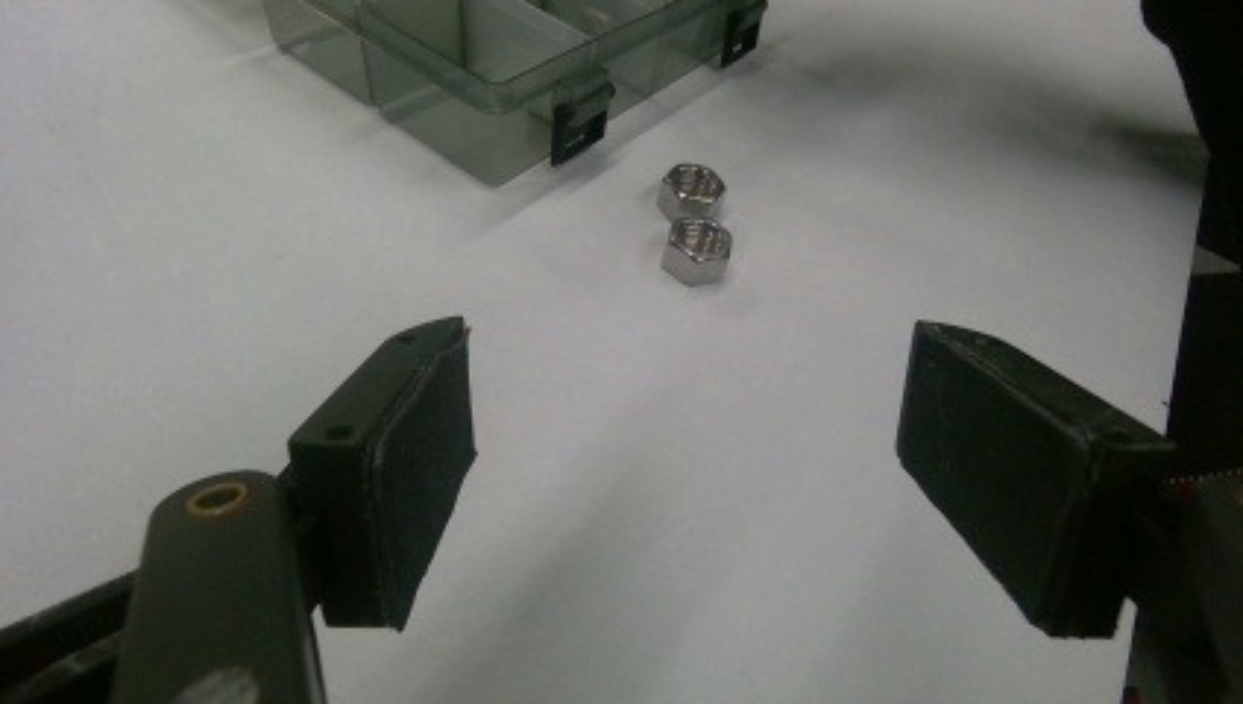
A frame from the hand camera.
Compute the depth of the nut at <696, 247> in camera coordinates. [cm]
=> Approximately 20.5 centimetres.
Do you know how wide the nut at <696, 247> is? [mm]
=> Something like 21 millimetres.
